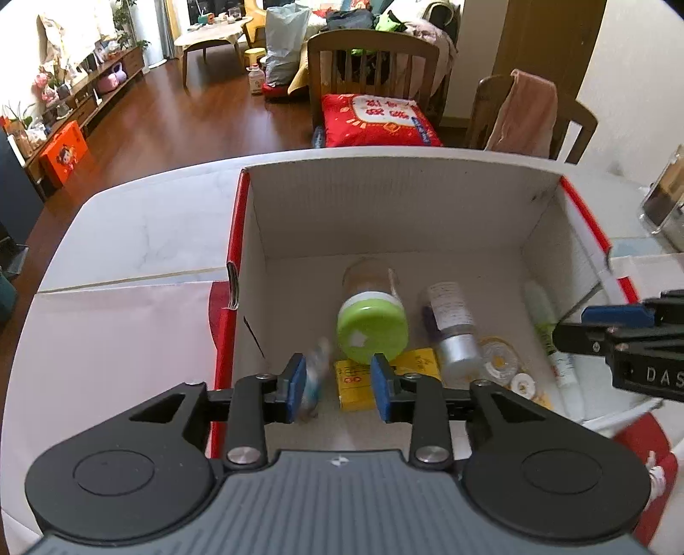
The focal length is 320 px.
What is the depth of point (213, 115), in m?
2.020
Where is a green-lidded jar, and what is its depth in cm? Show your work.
Position in the image: (371, 319)
Edges: (339, 311), (404, 311)
Apparent size = 404 - 339 = 65 px
Real size ≈ 4.1 cm
Depth = focal length × real size / apparent size = 320 × 4.1 / 65 = 20.2 cm
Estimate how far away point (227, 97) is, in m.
2.195
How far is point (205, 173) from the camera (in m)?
0.388
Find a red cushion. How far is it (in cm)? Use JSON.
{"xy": [357, 120], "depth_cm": 84.0}
